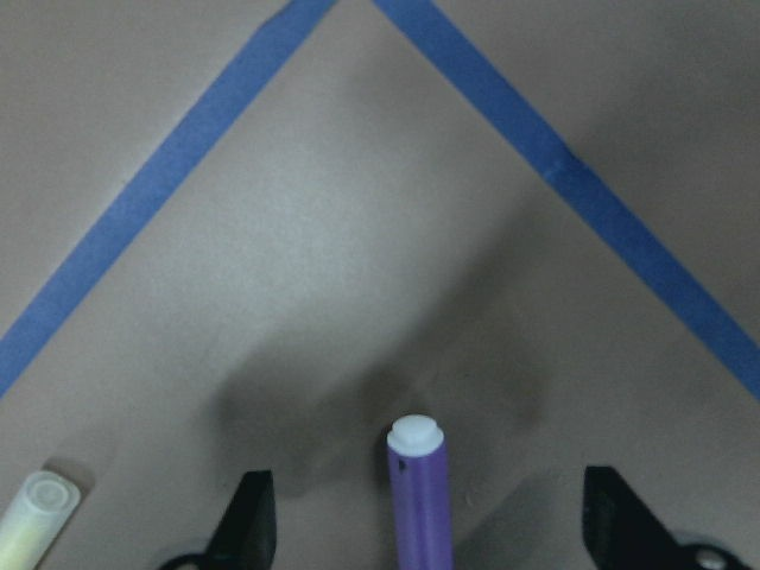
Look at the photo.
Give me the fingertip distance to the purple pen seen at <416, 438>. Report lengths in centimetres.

2.3 centimetres

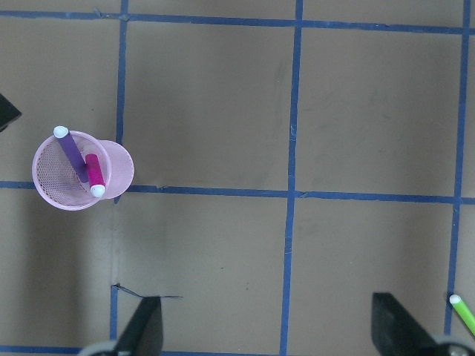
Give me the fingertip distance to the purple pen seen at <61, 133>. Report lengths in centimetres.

28.3 centimetres

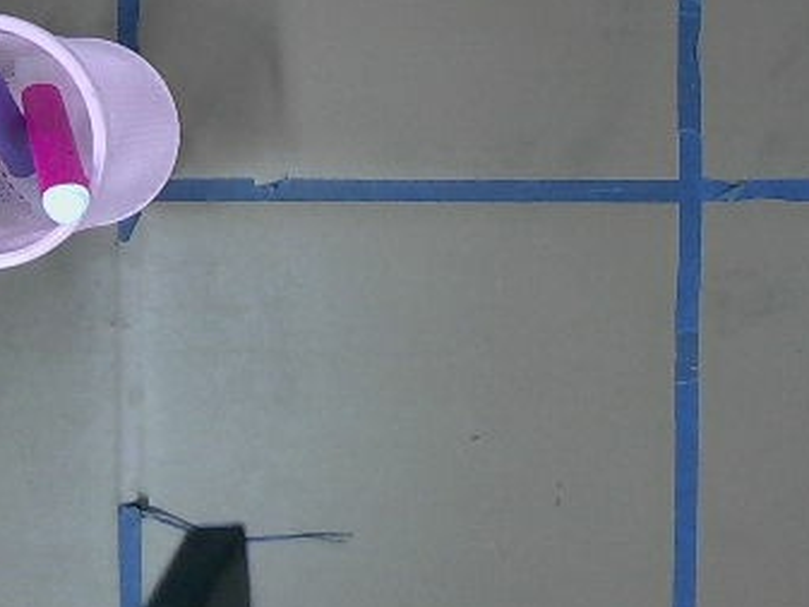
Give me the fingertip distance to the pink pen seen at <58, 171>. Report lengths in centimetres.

28.0 centimetres

